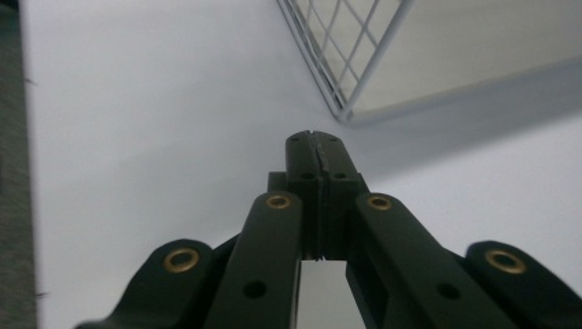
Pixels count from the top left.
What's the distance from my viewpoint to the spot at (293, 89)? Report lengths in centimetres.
I'd say 20.5 cm.
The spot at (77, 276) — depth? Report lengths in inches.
I'd estimate 5.6 in.
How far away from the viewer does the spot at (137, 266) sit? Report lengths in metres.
About 0.147 m from the camera.
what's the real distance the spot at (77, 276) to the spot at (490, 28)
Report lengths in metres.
Around 0.325 m.
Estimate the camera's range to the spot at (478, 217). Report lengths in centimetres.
About 18.5 cm.
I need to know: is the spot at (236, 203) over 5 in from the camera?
yep
